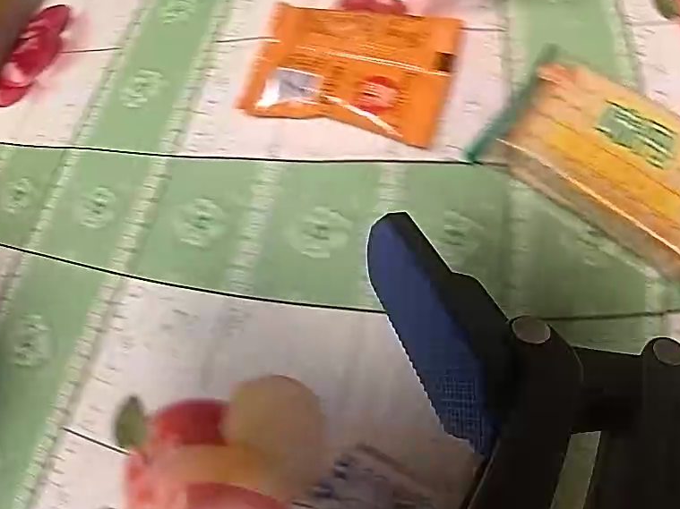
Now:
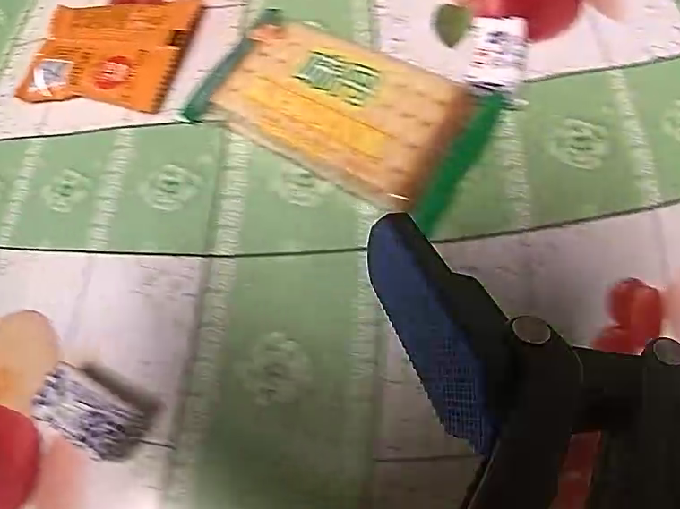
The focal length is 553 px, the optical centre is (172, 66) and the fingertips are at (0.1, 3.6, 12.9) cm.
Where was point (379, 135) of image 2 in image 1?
out of view
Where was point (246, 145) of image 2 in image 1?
[530, 194]
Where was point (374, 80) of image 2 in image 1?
[671, 140]
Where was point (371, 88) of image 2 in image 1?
[669, 149]
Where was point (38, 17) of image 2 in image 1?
[243, 10]
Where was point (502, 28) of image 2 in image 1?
out of view
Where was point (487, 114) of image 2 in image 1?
out of view
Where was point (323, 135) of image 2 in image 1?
[629, 195]
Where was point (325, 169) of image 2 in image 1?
[623, 230]
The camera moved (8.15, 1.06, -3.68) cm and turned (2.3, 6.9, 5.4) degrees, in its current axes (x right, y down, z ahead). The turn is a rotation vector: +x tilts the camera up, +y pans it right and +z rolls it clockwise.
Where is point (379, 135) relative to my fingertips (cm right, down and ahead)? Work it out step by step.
Same point in image 1: out of view, so can't triangulate
Estimated depth: about 16.6 cm
Right of the camera: about 6.6 cm
Down from the camera: about 2.2 cm
Offset = (right, down, depth) - fingertips = (6.6, 2.2, 16.6) - (0.1, 3.6, 12.9) = (6.5, -1.4, 3.7) cm
Between the fingers? no
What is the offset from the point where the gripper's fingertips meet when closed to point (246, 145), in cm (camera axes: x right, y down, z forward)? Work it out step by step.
Same point in image 1: (530, 194)
Lens distortion: too large to triangulate
Estimated depth: about 20.9 cm
Right of the camera = (x - centre x) * depth / focal length = (246 - 172) * 20.9 / 553 = 2.8 cm
Down from the camera = (y - centre y) * depth / focal length = (145 - 66) * 20.9 / 553 = 3.0 cm
Offset = (right, down, depth) - fingertips = (2.8, 3.0, 20.9) - (0.1, 3.6, 12.9) = (2.7, -0.6, 8.0) cm
Between the fingers? no
